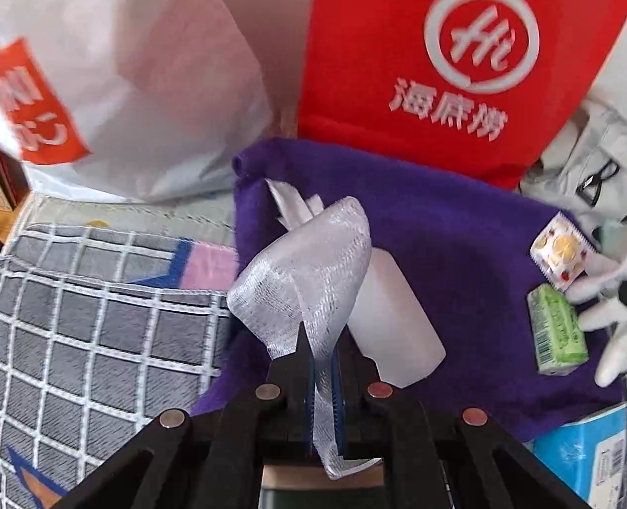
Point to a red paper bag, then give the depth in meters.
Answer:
[450,37], 0.146 meters

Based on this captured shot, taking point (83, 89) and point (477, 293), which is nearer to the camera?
point (83, 89)

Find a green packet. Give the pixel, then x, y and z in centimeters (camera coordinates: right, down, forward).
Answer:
(557, 331), at (19.6, 6.3, 18.4)

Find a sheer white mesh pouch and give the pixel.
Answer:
(310, 266)

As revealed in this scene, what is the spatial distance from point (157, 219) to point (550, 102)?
326 millimetres

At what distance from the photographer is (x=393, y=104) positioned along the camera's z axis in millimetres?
201

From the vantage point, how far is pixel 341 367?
8.9 centimetres

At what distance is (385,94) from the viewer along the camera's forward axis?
0.196 meters

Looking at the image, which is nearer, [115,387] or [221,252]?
[115,387]

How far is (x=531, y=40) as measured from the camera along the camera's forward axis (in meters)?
0.127

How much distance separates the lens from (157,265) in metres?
0.199

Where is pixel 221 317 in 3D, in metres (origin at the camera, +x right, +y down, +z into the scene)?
(-0.059, 0.040, 0.189)

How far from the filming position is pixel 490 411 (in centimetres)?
17.1

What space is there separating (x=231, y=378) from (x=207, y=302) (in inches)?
2.73

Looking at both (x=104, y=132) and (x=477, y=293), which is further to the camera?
(x=477, y=293)

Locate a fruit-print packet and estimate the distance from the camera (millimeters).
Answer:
(562, 251), 237 millimeters

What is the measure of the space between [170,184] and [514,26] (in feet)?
0.855

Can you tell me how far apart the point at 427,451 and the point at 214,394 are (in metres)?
0.108

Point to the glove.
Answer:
[615, 305]

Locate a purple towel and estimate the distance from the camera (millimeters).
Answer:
[455,251], 239 millimeters

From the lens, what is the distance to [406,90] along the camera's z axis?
19.0cm

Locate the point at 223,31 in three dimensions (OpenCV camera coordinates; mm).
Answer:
(-56, -135, 143)

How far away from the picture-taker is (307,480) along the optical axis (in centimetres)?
10.2
